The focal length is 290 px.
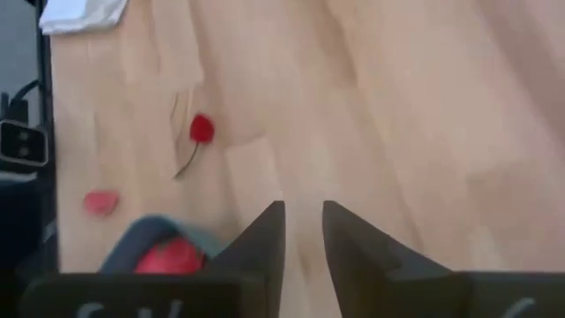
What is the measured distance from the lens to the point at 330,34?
0.883ft

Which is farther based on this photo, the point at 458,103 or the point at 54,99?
the point at 54,99

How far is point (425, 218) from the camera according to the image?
216 mm

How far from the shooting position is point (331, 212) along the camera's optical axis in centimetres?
9.6

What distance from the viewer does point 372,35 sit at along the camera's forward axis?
258 mm

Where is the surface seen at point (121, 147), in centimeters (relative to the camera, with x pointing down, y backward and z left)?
(-1.3, -30.3, 16.9)

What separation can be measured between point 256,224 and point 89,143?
313 mm

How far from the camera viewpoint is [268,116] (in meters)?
0.267

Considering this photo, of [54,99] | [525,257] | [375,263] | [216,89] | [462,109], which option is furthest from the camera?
[54,99]

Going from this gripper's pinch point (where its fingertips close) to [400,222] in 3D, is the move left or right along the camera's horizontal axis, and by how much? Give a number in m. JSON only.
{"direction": "right", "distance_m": 0.082}

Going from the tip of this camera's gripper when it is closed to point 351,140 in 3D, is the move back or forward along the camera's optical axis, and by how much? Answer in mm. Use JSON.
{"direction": "forward", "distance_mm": 134}

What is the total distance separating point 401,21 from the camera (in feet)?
0.834

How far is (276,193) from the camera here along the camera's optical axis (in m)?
0.250

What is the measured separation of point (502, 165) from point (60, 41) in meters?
0.497

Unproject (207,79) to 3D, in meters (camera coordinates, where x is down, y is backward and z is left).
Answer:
(-0.082, -0.293, 0.074)

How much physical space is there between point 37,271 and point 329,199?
0.313m

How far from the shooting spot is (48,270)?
294 millimetres

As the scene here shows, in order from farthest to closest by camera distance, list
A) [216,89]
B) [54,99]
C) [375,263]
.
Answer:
[54,99] > [216,89] > [375,263]

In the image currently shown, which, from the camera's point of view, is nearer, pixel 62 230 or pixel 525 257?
pixel 525 257

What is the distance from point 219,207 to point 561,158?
0.266 m

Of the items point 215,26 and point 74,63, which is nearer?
point 215,26

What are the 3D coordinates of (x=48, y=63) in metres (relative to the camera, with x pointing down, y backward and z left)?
(-0.123, -0.360, 0.294)

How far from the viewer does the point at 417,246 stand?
0.214 meters

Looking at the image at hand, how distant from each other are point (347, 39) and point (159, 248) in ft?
0.795

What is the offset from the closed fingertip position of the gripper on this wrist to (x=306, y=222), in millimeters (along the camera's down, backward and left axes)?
(33, -129, -11)

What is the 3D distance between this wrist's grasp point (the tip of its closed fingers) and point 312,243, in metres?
0.135

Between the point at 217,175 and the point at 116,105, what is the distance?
153mm
